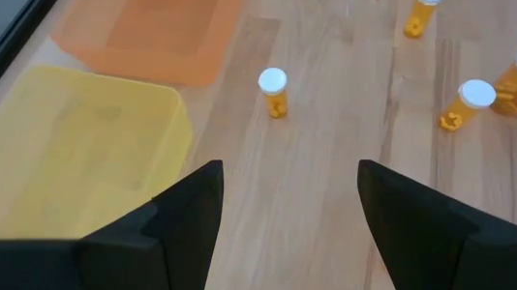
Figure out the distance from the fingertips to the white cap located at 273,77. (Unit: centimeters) Roughly 19.5 cm
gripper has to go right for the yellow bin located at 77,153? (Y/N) N
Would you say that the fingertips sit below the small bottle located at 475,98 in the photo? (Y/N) Y
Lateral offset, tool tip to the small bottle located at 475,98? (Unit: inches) Right 6.7 in
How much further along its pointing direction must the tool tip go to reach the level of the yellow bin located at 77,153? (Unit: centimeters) Roughly 22.0 cm
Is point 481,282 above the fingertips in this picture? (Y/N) N
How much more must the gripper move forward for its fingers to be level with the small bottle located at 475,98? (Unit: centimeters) Roughly 16.0 cm
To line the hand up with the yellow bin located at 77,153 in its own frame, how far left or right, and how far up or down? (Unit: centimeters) Left 22.1 cm / down 9.9 cm
